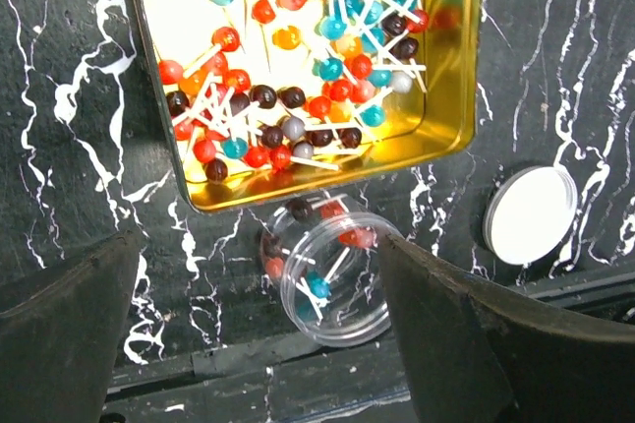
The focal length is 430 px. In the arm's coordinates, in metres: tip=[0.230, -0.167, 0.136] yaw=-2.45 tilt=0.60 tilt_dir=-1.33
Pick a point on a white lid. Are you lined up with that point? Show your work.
White lid: pixel (533, 207)
Where the gripper would land if lowered vertically: (207, 162)
Gap right in the image ≈ 0.266 m
Gap up in the image ≈ -0.061 m
Image right, in the arm's axes = (cos(yaw), sin(yaw)) = (cos(-2.45), sin(-2.45)) = (-0.770, -0.638)
Image up, in the arm's axes = (-sin(yaw), cos(yaw)) = (0.638, -0.770)
Move = gap right × image right + gap up × image up = 0.266 × (-0.770, -0.638) + (-0.061) × (0.638, -0.770) = (-0.244, -0.123) m
Goal = tip + move = (0.230, -0.167) + (-0.244, -0.123) = (-0.014, -0.290) m
Length of the move = √((-0.244)² + (-0.123)²) = 0.273 m
Lined up (within 0.02 m)? 0.273 ≥ 0.02, so no
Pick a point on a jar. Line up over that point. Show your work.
Jar: pixel (321, 235)
Where the gripper would land if lowered vertically: (207, 162)
Gap right in the image ≈ 0.057 m
Gap up in the image ≈ -0.037 m
Image right, in the arm's axes = (cos(yaw), sin(yaw)) = (cos(-2.45), sin(-2.45)) = (-0.770, -0.638)
Image up, in the arm's axes = (-sin(yaw), cos(yaw)) = (0.638, -0.770)
Move = gap right × image right + gap up × image up = 0.057 × (-0.770, -0.638) + (-0.037) × (0.638, -0.770) = (-0.067, -0.008) m
Goal = tip + move = (0.230, -0.167) + (-0.067, -0.008) = (0.163, -0.175) m
Length of the move = √((-0.067)² + (-0.008)²) = 0.067 m
Lined up before the move (within 0.02 m)? 0.067 ≥ 0.02, so no
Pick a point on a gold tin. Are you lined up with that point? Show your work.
Gold tin: pixel (426, 132)
Where the gripper would land if lowered vertically: (207, 162)
Gap right in the image ≈ 0.143 m
Gap up in the image ≈ 0.010 m
Image right, in the arm's axes = (cos(yaw), sin(yaw)) = (cos(-2.45), sin(-2.45)) = (-0.770, -0.638)
Image up, in the arm's axes = (-sin(yaw), cos(yaw)) = (0.638, -0.770)
Move = gap right × image right + gap up × image up = 0.143 × (-0.770, -0.638) + 0.010 × (0.638, -0.770) = (-0.104, -0.099) m
Goal = tip + move = (0.230, -0.167) + (-0.104, -0.099) = (0.126, -0.266) m
Length of the move = √((-0.104)² + (-0.099)²) = 0.144 m
Lined up (within 0.02 m)? 0.144 ≥ 0.02, so no
